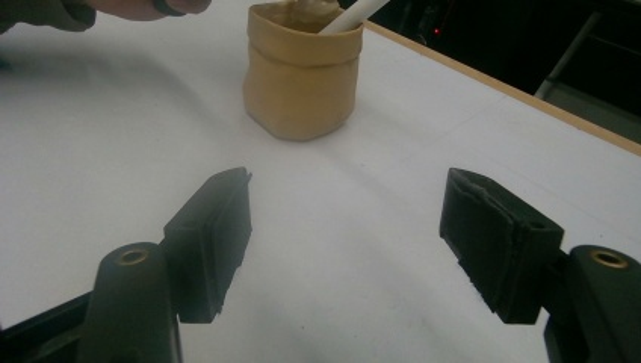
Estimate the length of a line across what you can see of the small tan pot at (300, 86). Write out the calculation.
Actual size ≈ 7.2 cm
Edges: (250, 66), (355, 78)
Size in pixels = √((355 - 250)² + (78 - 66)²) = 106 px
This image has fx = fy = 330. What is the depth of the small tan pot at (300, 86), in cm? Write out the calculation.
Depth = focal length × actual size / size in pixels = 330 × 7.2 / 106 = 22.4 cm
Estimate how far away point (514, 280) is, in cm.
7.1
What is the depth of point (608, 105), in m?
1.29
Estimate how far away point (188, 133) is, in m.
0.23
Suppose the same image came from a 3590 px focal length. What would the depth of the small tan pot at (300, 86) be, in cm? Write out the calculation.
Depth = focal length × actual size / size in pixels = 3590 × 7.2 / 106 = 243.8 cm
